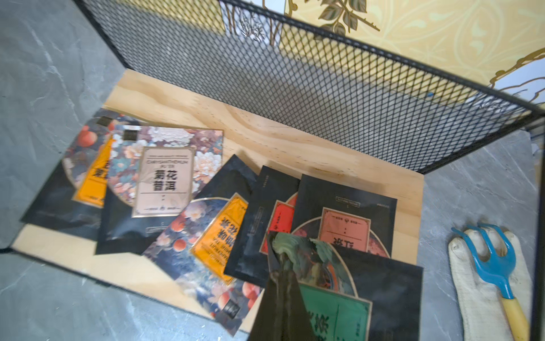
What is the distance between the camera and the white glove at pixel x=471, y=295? approximately 30.9 centimeters
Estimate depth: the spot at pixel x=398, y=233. approximately 16.1 centimeters
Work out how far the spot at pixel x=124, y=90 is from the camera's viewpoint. approximately 16.6 centimeters
